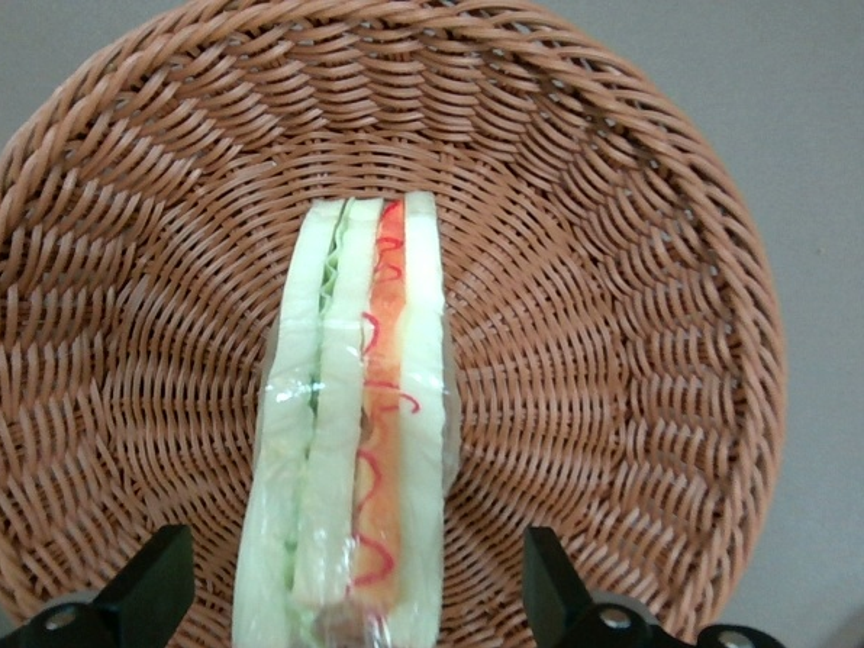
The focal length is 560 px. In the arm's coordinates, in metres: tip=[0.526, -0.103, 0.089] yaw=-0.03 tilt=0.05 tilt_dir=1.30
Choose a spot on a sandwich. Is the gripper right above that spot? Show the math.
Sandwich: pixel (357, 451)
Where the gripper would land: (362, 535)
Gap right in the image: about 0.001 m
Gap up in the image: about 0.031 m
Image right, in the arm's axes = (cos(yaw), sin(yaw)) = (cos(-0.03), sin(-0.03)) = (1.000, -0.030)
Image up, in the arm's axes = (-sin(yaw), cos(yaw)) = (0.030, 1.000)
Move = gap right * image right + gap up * image up = 0.001 * (1.000, -0.030) + 0.031 * (0.030, 1.000) = (0.002, 0.031) m
New position = tip + move = (0.526, -0.103) + (0.002, 0.031) = (0.528, -0.072) m
Length of the move = sqrt(0.002^2 + 0.031^2) = 0.031 m
Lined up (within 0.02 m)? 0.031 >= 0.02, so no
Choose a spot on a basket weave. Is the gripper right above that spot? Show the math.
Basket weave: pixel (632, 364)
Where the gripper would land: (362, 535)
Gap right in the image: about 0.109 m
Gap up in the image: about 0.039 m
Image right, in the arm's axes = (cos(yaw), sin(yaw)) = (cos(-0.03), sin(-0.03)) = (1.000, -0.030)
Image up, in the arm's axes = (-sin(yaw), cos(yaw)) = (0.030, 1.000)
Move = gap right * image right + gap up * image up = 0.109 * (1.000, -0.030) + 0.039 * (0.030, 1.000) = (0.110, 0.036) m
New position = tip + move = (0.526, -0.103) + (0.110, 0.036) = (0.636, -0.067) m
Length of the move = sqrt(0.110^2 + 0.036^2) = 0.116 m
Lined up (within 0.02 m)? 0.116 >= 0.02, so no
